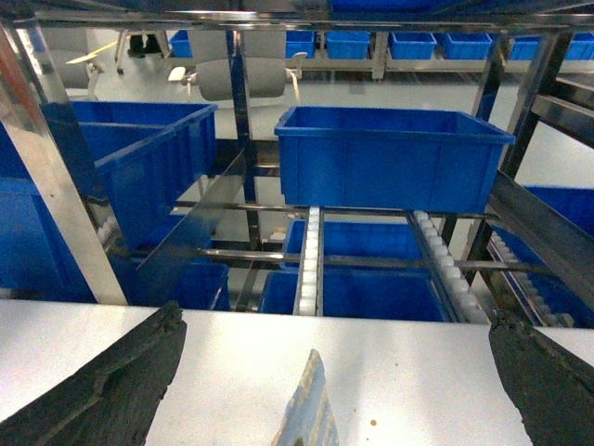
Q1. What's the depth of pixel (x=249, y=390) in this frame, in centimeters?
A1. 35

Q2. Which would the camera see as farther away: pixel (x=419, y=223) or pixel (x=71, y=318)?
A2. pixel (x=419, y=223)

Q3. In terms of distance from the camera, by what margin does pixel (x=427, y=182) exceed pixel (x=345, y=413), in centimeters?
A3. 45

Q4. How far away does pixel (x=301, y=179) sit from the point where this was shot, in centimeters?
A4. 78

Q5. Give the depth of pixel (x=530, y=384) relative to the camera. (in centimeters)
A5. 8

